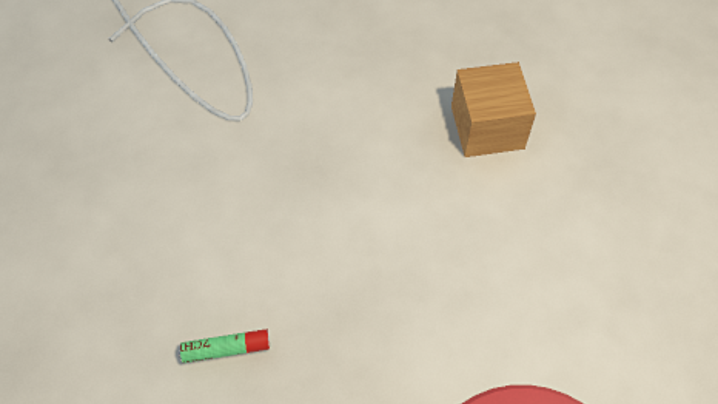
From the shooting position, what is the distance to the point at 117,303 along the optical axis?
45.8 cm

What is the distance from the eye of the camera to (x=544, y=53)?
0.54 metres

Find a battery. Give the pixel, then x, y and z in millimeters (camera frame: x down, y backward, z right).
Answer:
(224,346), at (72, -436, -67)

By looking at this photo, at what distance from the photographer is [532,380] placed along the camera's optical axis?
436 mm

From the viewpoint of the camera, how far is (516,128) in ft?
1.58

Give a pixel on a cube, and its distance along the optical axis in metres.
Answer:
(492, 108), 0.471 metres

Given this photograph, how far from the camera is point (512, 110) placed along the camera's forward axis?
471mm

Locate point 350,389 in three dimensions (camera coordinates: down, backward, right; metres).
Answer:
(0.095, -0.435, -0.003)

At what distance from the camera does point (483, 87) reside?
47.8 centimetres

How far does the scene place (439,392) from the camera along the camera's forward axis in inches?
17.07

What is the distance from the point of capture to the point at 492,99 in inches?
18.67

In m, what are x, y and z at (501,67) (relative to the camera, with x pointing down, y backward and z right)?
(-0.081, -0.485, 0.086)
